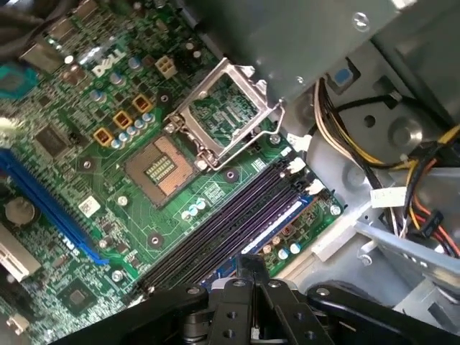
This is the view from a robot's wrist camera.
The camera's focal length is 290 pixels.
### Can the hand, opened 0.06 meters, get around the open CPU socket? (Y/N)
Y

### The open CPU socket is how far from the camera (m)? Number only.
0.210

